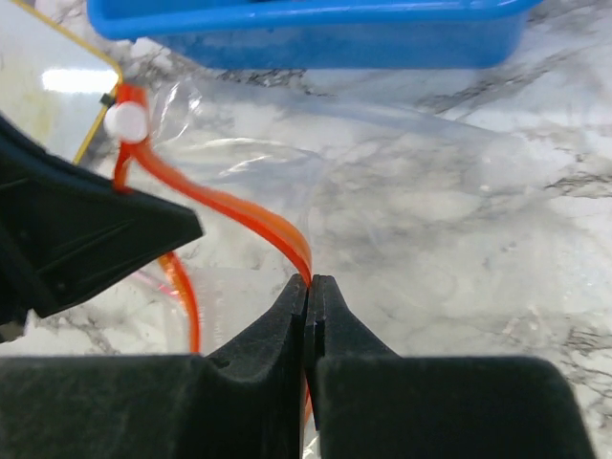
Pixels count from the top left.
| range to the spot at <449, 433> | 2.9 centimetres. |
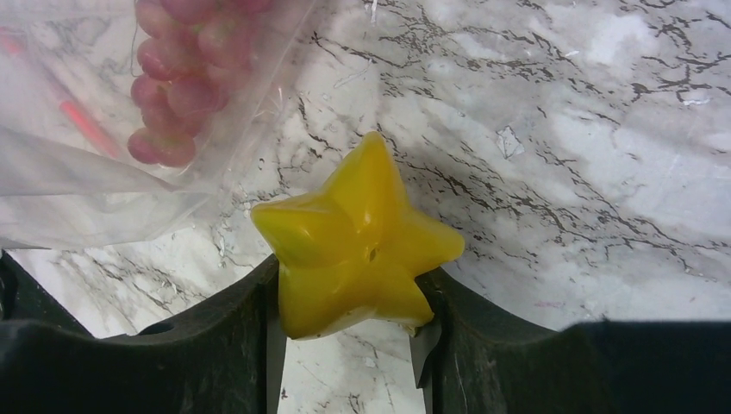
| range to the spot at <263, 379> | 9.6 centimetres. |
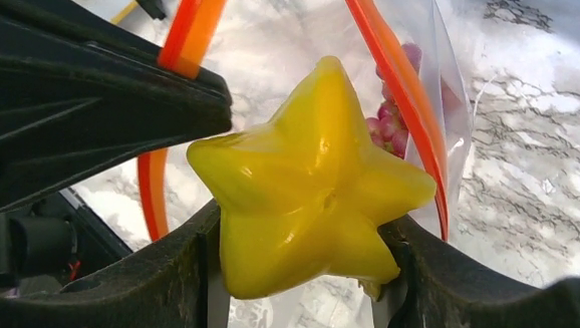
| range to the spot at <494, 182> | 31.9 centimetres. |
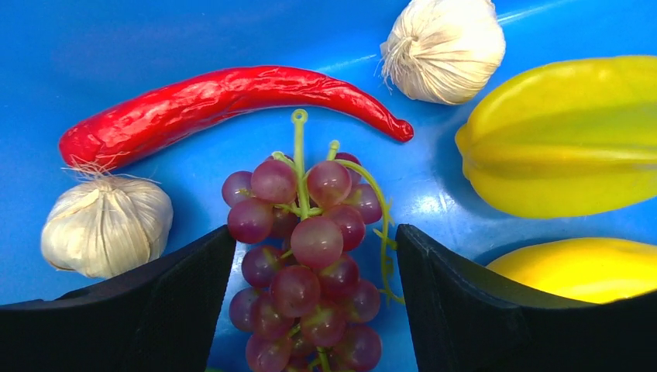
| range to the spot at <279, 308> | 11.8 centimetres. |
